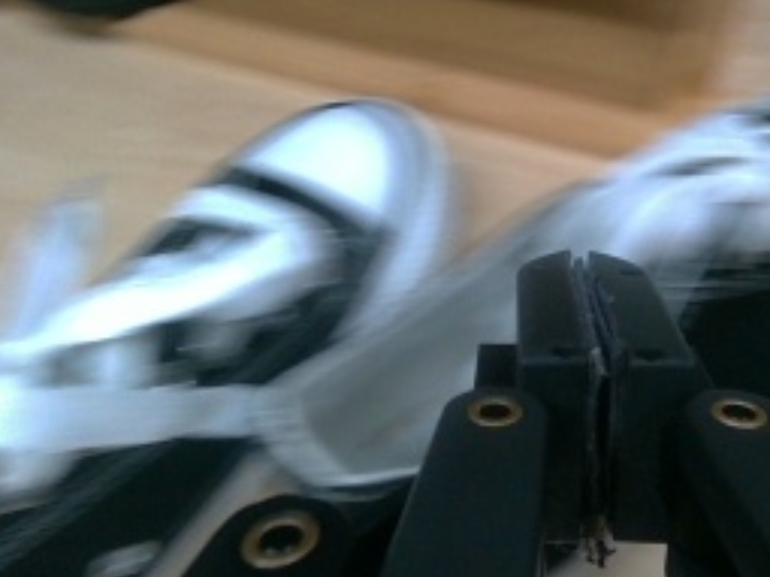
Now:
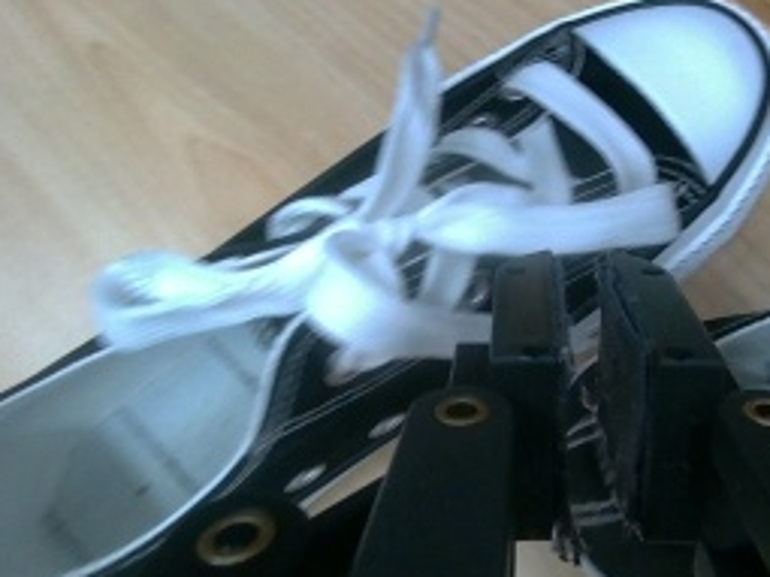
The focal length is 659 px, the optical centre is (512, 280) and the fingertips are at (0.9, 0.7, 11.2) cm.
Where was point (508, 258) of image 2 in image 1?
[198, 334]
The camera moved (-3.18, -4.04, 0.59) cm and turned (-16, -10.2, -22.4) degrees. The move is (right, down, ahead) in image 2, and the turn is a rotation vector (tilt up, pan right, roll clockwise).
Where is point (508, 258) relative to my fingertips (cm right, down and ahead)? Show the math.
Same point in image 1: (198, 334)
Lens distortion: small
Without the rotation = (198, 334) rotated by (16, 10.2, 22.4) degrees = (359, 55)
Disparity in y = 55 - 258 = -203 px
Pixels from centre = 55 - 280 = -225 px
Depth = (focal length × move down - pixels from centre × move ahead) / disparity = (659 × (-4.04) - (-225) × 0.59) / (-203) = (-2662.36 - (-132.75)) / (-203) = -2529.61 / (-203) = 12.5 cm
Right of the camera = (x - centre x) × depth / focal length = (508 - 512) × 12.5 / 659 = -0.1 cm
Down from the camera = (y - centre y) × depth / focal length = (258 - 280) × 12.5 / 659 = -0.4 cm
From the fingertips = (right, down, depth) - fingertips = (-0.1, -0.4, 12.5) - (0.9, 0.7, 11.2) = (-1.0, -1.1, 1.3) cm
Between the fingers? no
